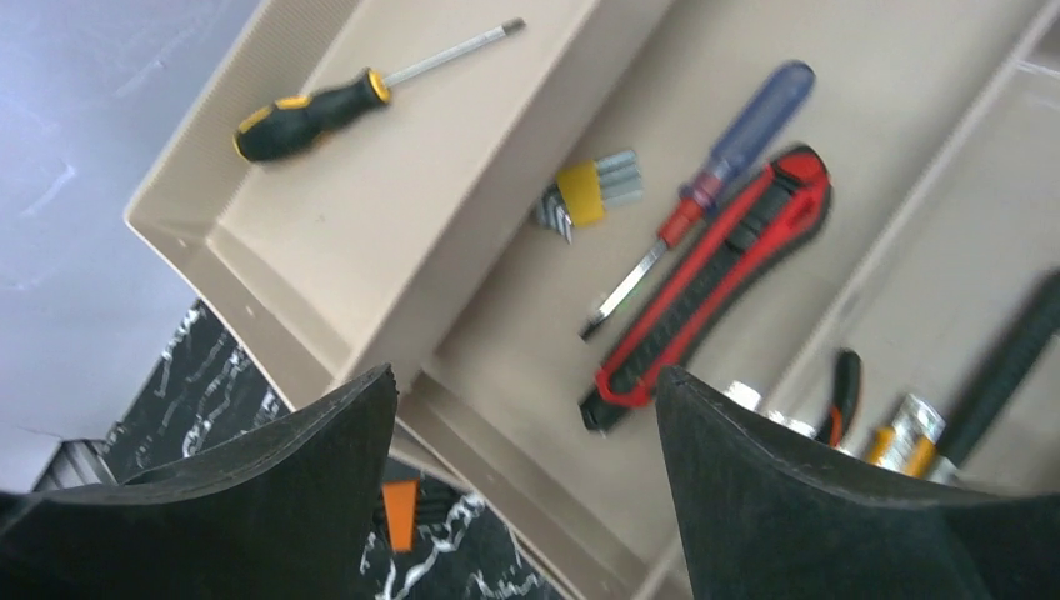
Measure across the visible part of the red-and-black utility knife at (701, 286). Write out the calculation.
Real size ≈ 15.2 cm
Endpoints: (581, 409), (823, 164)
Size in pixels = √((823 − 581)² + (409 − 164)²) = 344 px
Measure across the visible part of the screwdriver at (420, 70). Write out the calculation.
Real size ≈ 15.5 cm
Endpoints: (237, 147), (524, 28)
Size in pixels = √((524 − 237)² + (147 − 28)²) = 311 px
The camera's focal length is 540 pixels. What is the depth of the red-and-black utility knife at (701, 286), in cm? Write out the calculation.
Depth = focal length × real size ÷ size in pixels = 540 × 15.2 ÷ 344 = 23.9 cm
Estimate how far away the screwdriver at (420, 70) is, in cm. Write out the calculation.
Depth = focal length × real size ÷ size in pixels = 540 × 15.5 ÷ 311 = 26.9 cm
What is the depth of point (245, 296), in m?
0.247
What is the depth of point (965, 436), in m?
0.291
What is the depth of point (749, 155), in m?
0.250
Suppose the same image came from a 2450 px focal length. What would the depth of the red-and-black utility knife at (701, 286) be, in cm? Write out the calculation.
Depth = focal length × real size ÷ size in pixels = 2450 × 15.2 ÷ 344 = 108.3 cm
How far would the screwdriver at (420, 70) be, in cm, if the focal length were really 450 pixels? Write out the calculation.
Depth = focal length × real size ÷ size in pixels = 450 × 15.5 ÷ 311 = 22.4 cm
